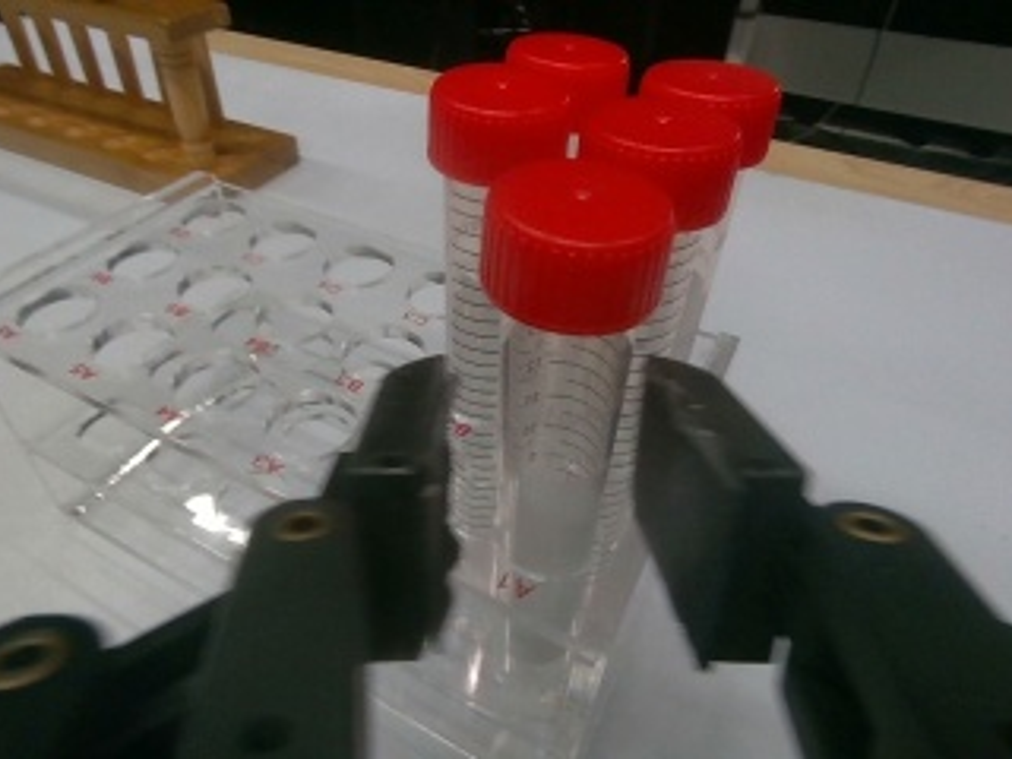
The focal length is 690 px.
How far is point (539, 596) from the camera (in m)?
0.102
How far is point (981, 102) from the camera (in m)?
1.325
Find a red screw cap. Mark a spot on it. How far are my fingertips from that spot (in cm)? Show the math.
Where the fingertips would meet: pixel (530, 431), depth ≈ 11.2 cm
Red screw cap: pixel (675, 143), depth ≈ 8.3 cm
Forward = object depth - fingertip depth = 8.3 - 11.2 = -2.9 cm
Right of the fingertips ≈ 1.5 cm
Down from the fingertips ≈ -3.7 cm
Total distance = √(forward² + right² + down²) = √((-2.9)² + 1.5² + (-3.7)²) = 4.9 cm
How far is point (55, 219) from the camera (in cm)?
32.0
